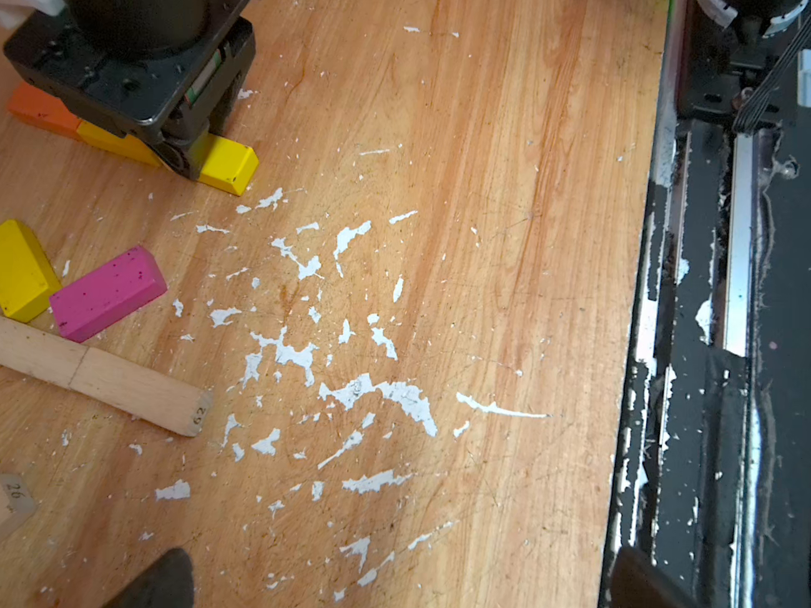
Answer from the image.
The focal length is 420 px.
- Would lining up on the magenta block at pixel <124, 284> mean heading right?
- Nope
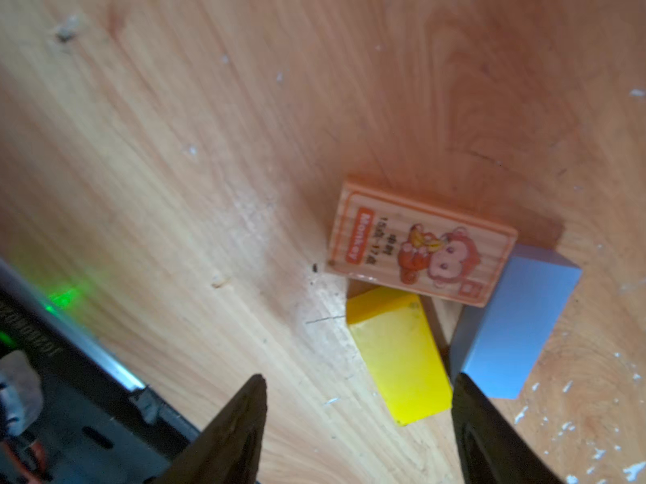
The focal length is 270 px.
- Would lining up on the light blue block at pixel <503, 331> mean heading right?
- Yep
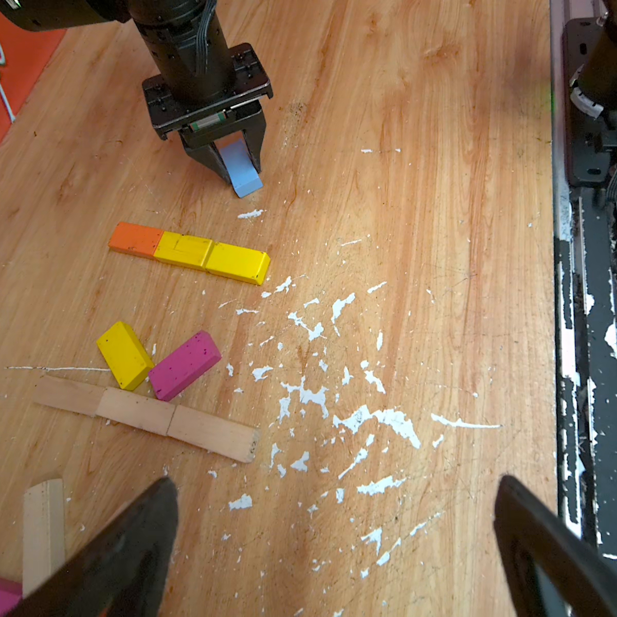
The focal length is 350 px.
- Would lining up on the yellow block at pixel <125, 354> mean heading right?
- Nope
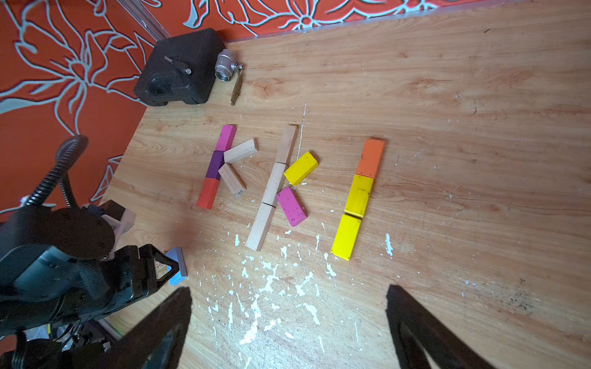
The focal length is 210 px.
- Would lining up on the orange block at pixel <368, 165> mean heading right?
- Yep
